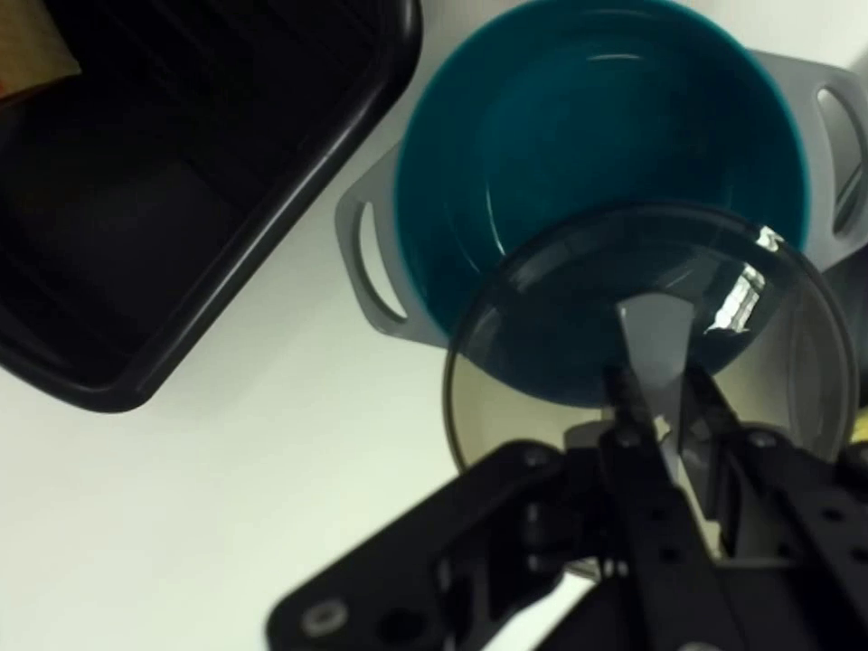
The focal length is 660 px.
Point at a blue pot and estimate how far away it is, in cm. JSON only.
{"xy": [598, 105], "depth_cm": 22.5}
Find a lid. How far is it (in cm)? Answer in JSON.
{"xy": [655, 287], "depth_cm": 17.3}
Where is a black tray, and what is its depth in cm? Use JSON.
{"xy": [136, 182], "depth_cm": 27.8}
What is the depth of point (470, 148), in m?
0.22
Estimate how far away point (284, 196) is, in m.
0.25
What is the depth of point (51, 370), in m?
0.29
